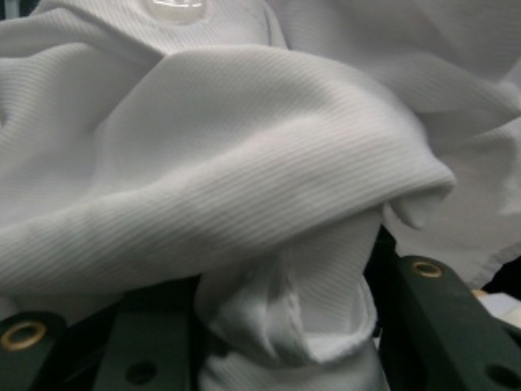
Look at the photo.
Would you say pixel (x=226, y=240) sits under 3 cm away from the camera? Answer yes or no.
no
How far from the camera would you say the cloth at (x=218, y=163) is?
around 0.06 m
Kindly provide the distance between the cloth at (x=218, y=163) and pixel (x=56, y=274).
around 0.03 m
